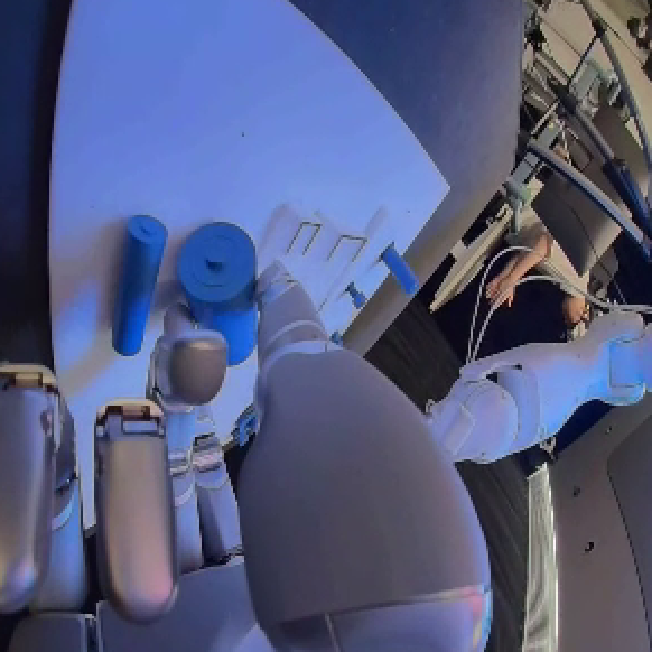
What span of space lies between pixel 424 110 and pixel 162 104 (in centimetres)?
18.3

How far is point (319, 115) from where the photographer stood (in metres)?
0.13

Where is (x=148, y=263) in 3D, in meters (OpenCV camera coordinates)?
(-0.058, -0.019, 0.089)

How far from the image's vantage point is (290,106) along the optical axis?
114mm

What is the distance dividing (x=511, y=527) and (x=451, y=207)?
89.27 inches

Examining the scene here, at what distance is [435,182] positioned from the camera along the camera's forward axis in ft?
1.01

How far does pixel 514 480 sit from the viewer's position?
2.26 m

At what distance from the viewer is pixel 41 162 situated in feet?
0.18

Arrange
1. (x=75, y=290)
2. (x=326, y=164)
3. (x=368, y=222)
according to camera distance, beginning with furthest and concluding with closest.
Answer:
1. (x=368, y=222)
2. (x=326, y=164)
3. (x=75, y=290)

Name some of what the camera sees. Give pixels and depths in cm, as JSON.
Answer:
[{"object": "board", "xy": [202, 63], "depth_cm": 7.6}, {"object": "slimmer blue peg", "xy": [137, 283], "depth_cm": 9.1}]

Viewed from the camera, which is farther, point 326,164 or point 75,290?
point 326,164

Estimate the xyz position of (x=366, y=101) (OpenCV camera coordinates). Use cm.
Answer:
(2.5, -9.3, 14.6)

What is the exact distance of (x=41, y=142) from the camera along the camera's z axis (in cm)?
5.3

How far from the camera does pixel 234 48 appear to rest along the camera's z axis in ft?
0.26

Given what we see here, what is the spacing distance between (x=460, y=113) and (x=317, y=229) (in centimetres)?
18.5

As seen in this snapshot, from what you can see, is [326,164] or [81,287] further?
[326,164]

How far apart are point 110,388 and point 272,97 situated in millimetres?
138

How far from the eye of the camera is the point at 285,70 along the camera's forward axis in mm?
100
